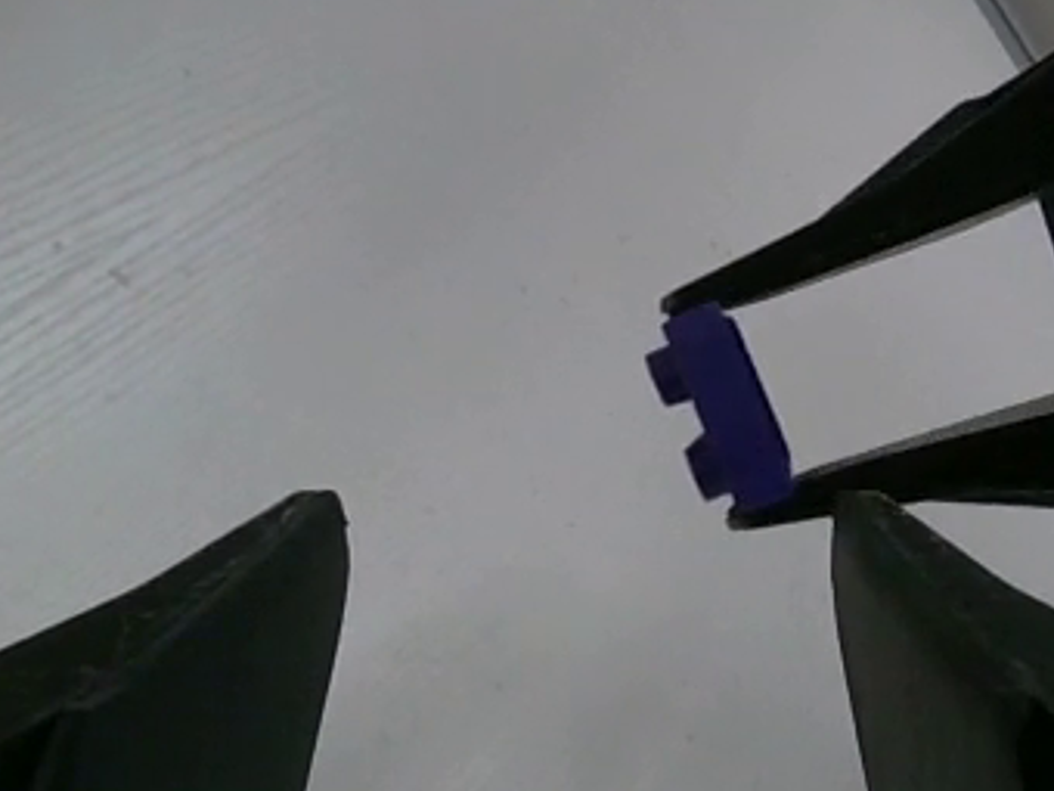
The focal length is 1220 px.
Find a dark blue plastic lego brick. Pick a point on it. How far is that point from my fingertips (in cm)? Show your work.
Where the fingertips would meet: at (581, 515), depth ≈ 14.9 cm
Dark blue plastic lego brick: at (739, 460), depth ≈ 18.4 cm
Ahead = object depth - fingertip depth = 18.4 - 14.9 = 3.5 cm
Right of the fingertips ≈ 2.3 cm
Down from the fingertips ≈ -0.5 cm
Total distance = sqrt(ahead^2 + right^2 + down^2) = sqrt(3.5^2 + 2.3^2 + (-0.5)^2) = 4.2 cm
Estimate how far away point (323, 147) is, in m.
0.42
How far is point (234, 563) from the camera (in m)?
0.12
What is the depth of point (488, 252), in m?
0.45
